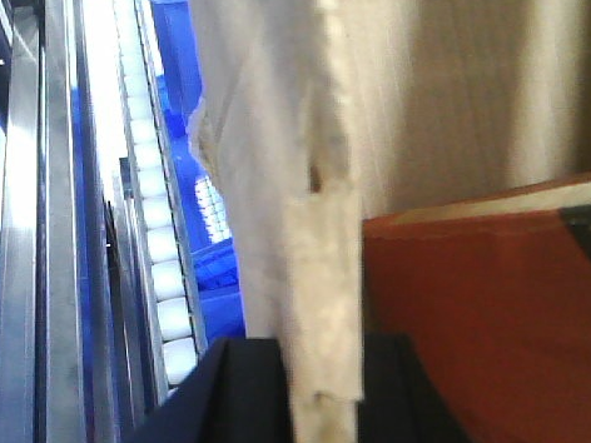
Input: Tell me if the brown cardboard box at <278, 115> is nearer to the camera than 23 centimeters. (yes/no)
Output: Yes.
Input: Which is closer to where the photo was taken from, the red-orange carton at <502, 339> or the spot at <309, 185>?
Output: The spot at <309, 185>.
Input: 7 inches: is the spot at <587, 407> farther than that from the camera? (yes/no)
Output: No.
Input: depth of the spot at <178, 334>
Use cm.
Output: 47.1 centimeters.
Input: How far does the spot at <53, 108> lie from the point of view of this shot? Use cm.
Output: 56.7 centimeters.
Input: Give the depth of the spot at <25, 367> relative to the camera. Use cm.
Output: 42.5 centimeters.
